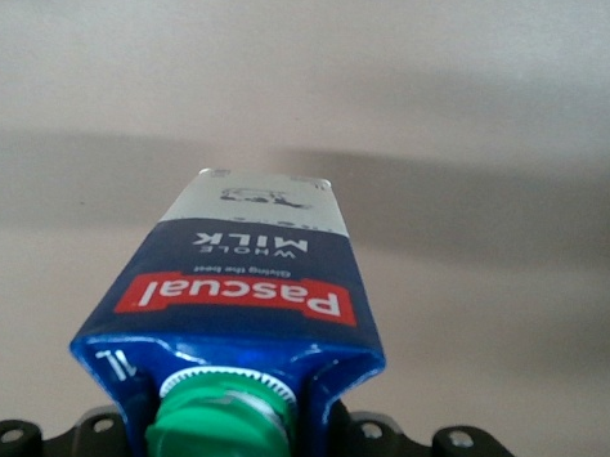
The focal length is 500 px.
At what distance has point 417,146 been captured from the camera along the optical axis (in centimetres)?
43.2

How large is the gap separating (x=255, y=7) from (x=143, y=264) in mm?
307

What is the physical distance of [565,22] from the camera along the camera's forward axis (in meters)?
0.400

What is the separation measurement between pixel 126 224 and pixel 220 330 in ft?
1.210

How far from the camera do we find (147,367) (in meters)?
0.112

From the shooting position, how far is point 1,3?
375mm

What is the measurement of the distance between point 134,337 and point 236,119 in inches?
13.03

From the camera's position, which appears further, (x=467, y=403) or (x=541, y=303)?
(x=467, y=403)

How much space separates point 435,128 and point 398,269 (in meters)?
0.135

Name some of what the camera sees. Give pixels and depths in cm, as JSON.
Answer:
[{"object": "green cap", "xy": [225, 455], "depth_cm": 10.3}]

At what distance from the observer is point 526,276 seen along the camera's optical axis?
48.3 centimetres

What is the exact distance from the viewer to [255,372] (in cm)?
11.0

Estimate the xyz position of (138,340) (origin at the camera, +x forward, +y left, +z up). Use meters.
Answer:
(0.108, 0.037, -0.025)

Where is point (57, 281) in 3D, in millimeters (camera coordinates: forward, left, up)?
(468, 239, -51)

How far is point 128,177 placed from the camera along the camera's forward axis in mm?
432

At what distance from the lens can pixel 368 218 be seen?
455 millimetres

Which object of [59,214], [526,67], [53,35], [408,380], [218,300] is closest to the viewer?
[218,300]

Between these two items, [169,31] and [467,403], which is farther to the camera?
[467,403]
